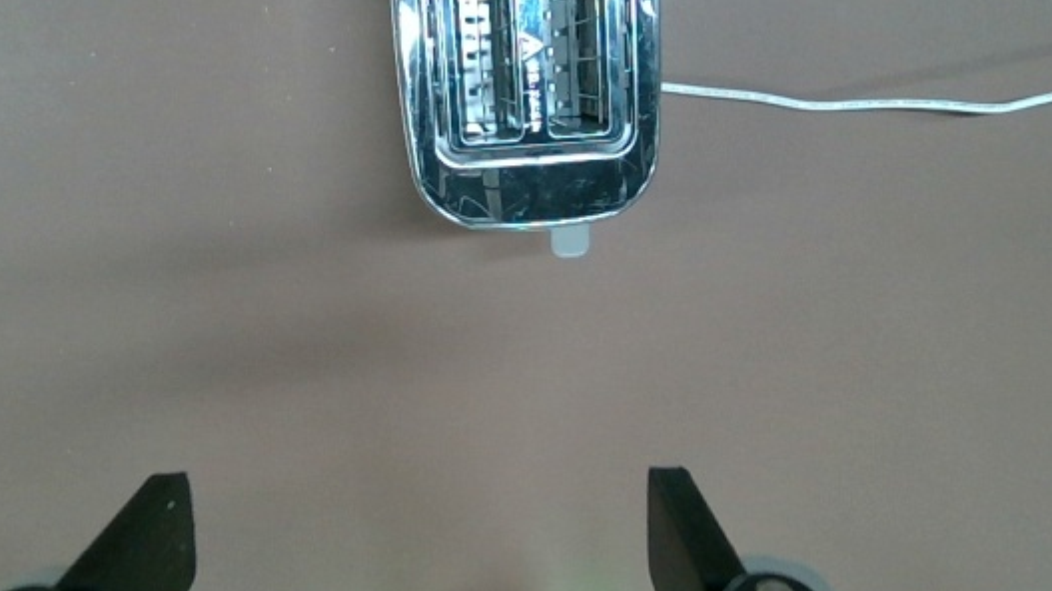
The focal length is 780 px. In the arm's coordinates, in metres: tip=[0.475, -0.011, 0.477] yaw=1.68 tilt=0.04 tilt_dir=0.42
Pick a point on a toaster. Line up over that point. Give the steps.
Toaster: pixel (526, 10)
Where the gripper would land: (446, 186)
Error right in the picture ≈ 0.049 m
Error up in the picture ≈ 0.125 m
Picture right, in the arm's axes = (cos(yaw), sin(yaw)) = (cos(1.68), sin(1.68)) = (-0.109, 0.994)
Picture up, in the arm's axes = (-sin(yaw), cos(yaw)) = (-0.994, -0.109)
Move = error right * picture right + error up * picture up = 0.049 * (-0.109, 0.994) + 0.125 * (-0.994, -0.109) = (-0.130, 0.035) m
New position = tip + move = (0.475, -0.011) + (-0.130, 0.035) = (0.345, 0.024) m
Distance to move = sqrt((-0.130)^2 + 0.035^2) = 0.135 m
Already lined up (within 0.02 m)? 0.135 >= 0.02, so no
